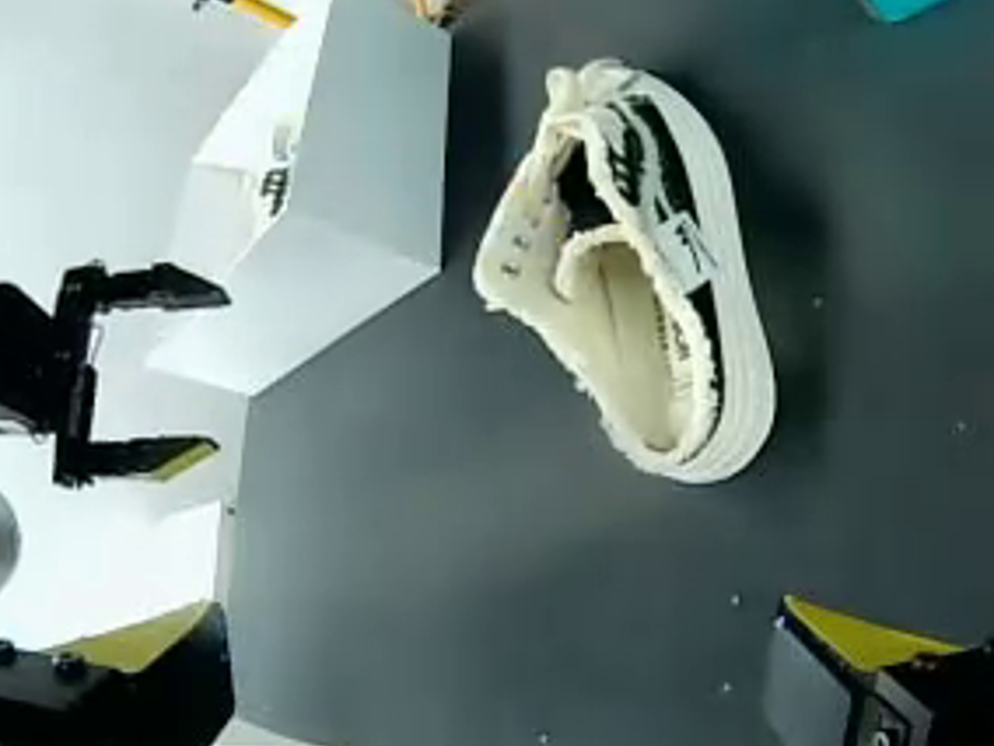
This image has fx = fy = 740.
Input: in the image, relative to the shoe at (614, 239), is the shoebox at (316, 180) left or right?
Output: left
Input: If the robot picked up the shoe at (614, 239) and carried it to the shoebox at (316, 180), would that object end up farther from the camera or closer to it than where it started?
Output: farther
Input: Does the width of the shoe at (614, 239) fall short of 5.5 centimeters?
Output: nope
